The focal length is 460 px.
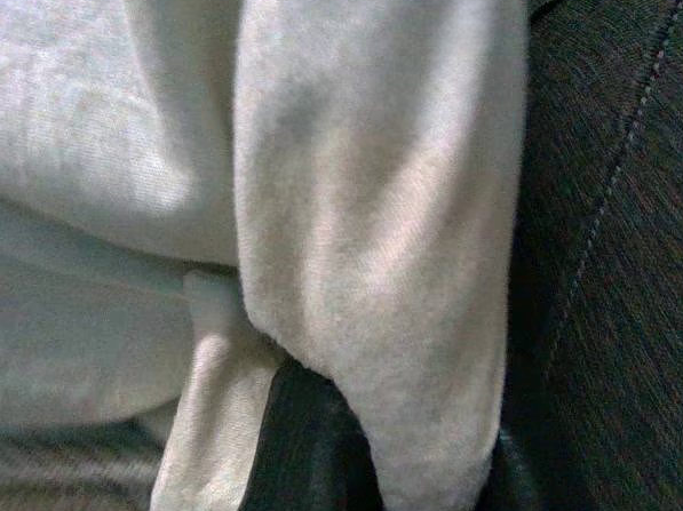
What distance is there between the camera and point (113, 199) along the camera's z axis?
0.215 feet

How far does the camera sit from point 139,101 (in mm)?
61

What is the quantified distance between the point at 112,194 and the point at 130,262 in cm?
2.1

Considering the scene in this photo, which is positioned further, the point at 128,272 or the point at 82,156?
the point at 128,272

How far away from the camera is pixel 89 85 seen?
65 mm

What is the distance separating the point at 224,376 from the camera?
80mm

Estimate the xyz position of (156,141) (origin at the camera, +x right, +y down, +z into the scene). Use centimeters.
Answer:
(-2.4, -1.5, 6.1)

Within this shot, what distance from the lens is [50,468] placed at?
0.085 m

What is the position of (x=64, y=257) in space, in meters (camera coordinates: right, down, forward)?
(-0.053, 0.000, 0.090)

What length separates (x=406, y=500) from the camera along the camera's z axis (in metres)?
0.054

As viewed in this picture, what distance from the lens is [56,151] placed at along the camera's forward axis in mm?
66

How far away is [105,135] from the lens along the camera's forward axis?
6.3 cm

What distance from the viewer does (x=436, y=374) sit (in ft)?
0.158

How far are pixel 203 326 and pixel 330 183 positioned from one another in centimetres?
3.9

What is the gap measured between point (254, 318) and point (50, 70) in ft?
0.151

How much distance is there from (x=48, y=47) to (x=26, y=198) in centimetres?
2.3

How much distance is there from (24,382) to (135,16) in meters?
0.062

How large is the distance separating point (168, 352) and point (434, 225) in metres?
0.057

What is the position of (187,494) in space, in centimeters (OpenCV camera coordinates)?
(-2.4, 3.8, 7.4)

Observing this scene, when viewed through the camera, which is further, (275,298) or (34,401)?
(34,401)
